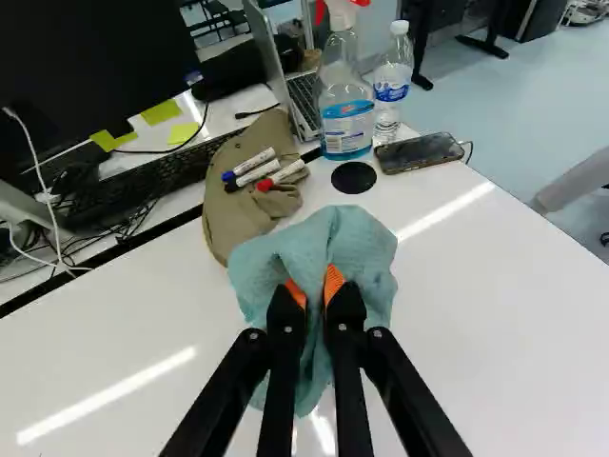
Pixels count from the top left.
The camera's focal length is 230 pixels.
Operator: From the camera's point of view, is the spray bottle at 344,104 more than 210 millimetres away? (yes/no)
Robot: yes
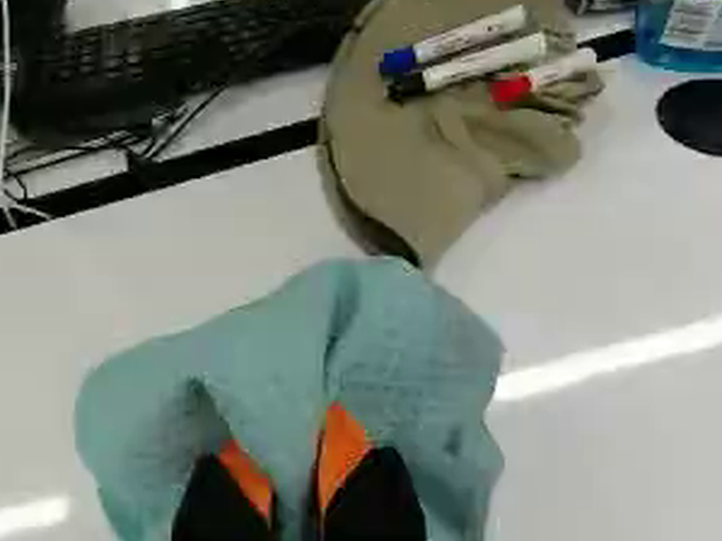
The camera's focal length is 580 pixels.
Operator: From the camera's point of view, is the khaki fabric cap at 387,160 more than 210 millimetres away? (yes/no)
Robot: yes
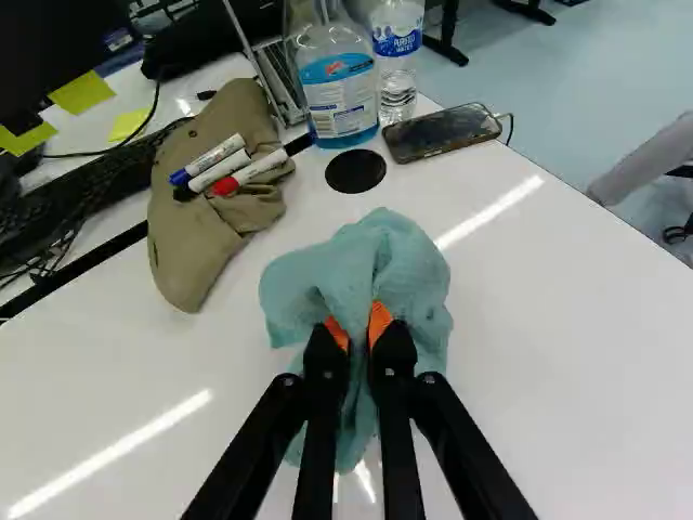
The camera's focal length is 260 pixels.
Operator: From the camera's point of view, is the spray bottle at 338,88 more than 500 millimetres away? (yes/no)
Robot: no
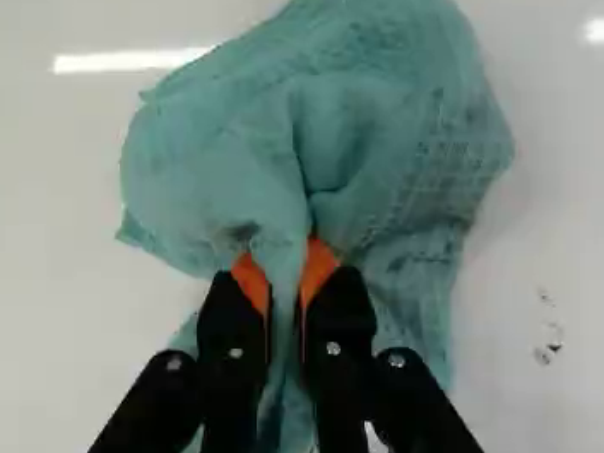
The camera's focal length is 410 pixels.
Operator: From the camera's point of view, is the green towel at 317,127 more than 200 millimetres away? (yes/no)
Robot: no
